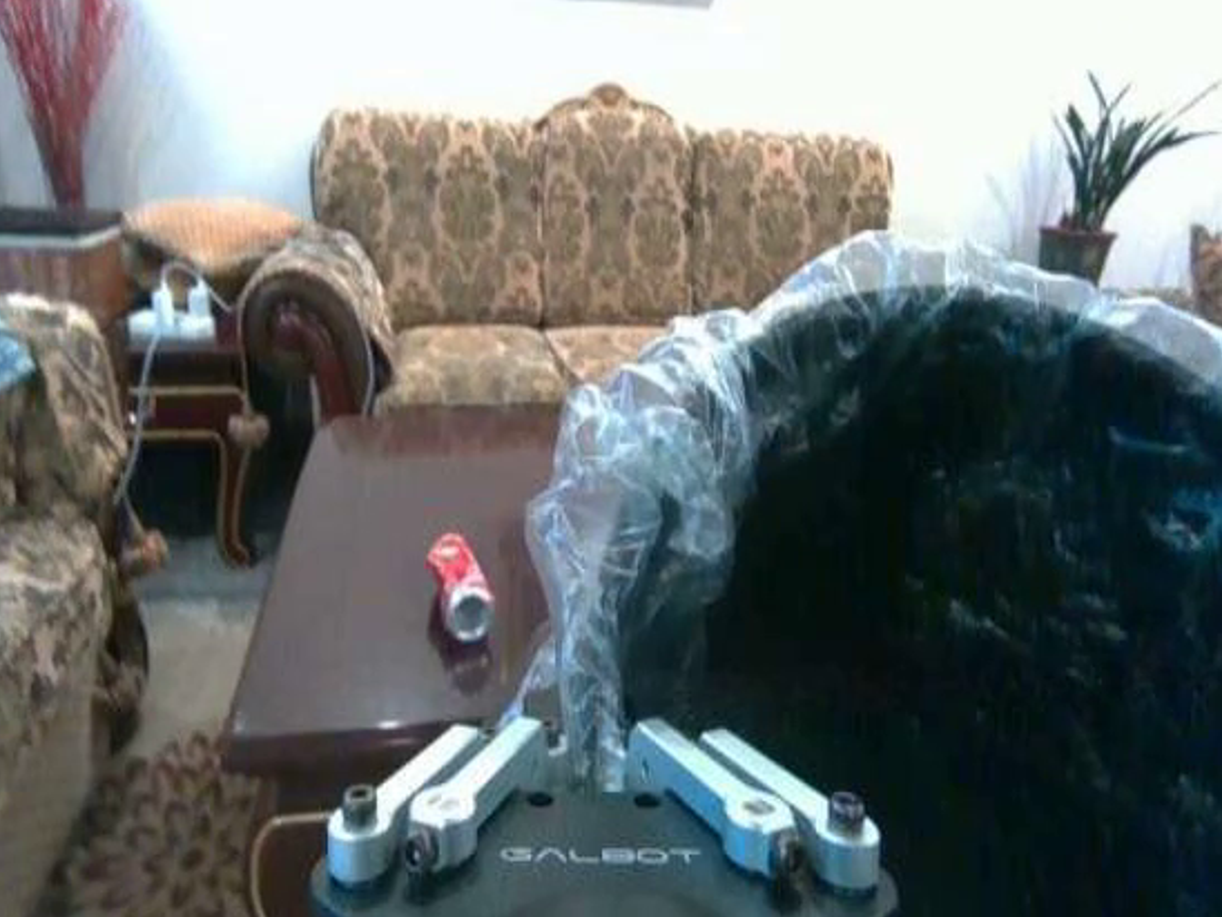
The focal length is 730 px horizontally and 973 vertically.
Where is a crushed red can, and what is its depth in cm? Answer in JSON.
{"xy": [464, 594], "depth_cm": 86.4}
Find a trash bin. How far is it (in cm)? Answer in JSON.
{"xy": [899, 523], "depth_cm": 25.6}
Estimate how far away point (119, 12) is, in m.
2.40
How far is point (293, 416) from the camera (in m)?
1.96
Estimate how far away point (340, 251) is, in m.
2.16
